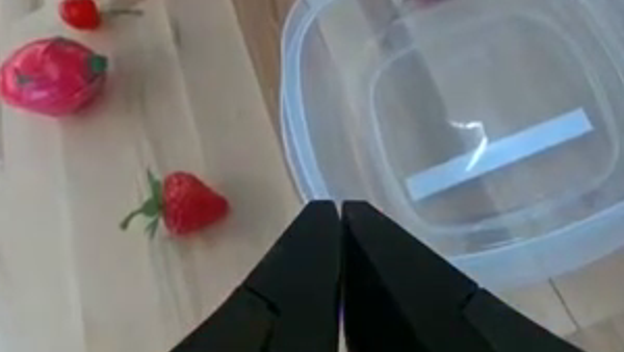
I want to know how far the spot at pixel x=527, y=73 is from the spot at pixel x=477, y=82. In m, please. Leave out the unit.
0.023
I want to know how far the spot at pixel x=50, y=21 is from the spot at pixel x=435, y=107. In m, please. Leave out the unit.
0.283
I want to know how far the spot at pixel x=498, y=92 is from the spot at pixel x=163, y=180. In m, please. Leave out the unit.
0.183
